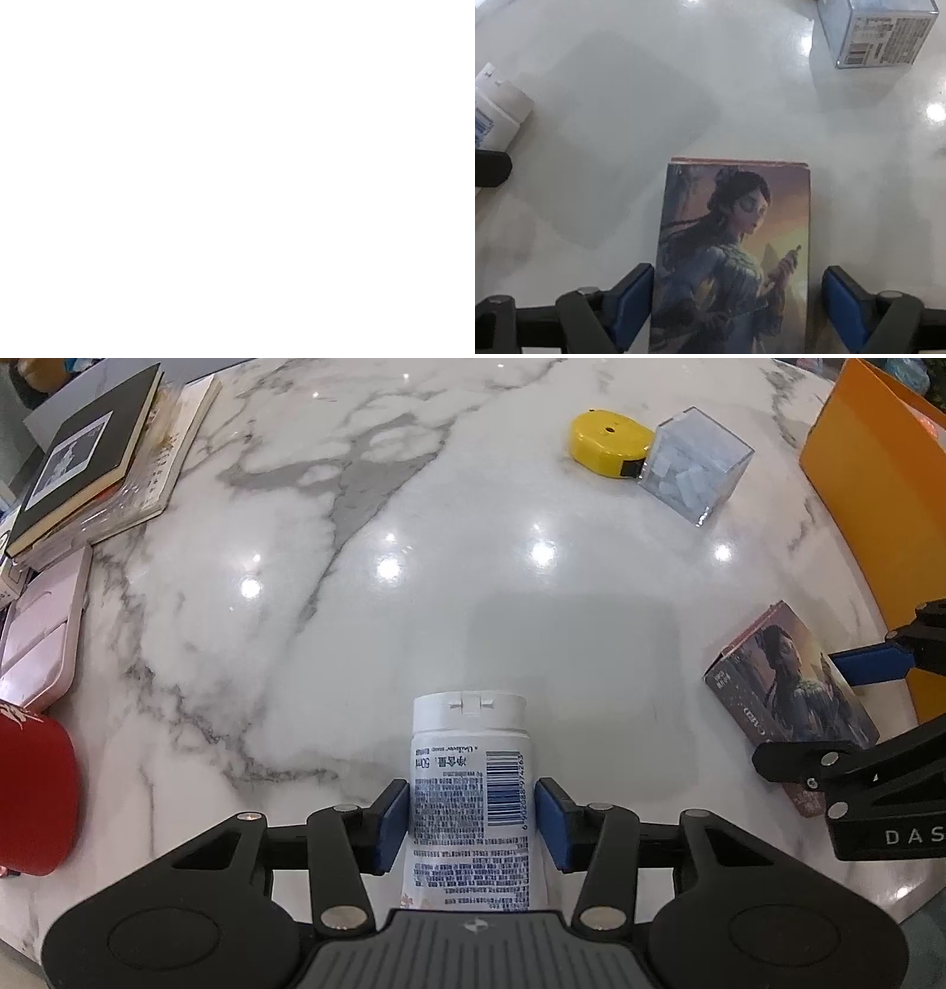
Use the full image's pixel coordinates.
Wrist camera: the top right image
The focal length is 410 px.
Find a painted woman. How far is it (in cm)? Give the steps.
Pixel: (734, 267)
Edges: (658, 264), (784, 299)
Size in pixels = √((784 − 658)² + (299 − 264)²) = 131 px
Actual size ≈ 4.3 cm
Depth = focal length × actual size / size in pixels = 410 × 4.3 / 131 = 13.5 cm
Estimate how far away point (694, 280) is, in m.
0.129
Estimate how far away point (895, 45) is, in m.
0.183
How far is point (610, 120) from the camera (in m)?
0.195
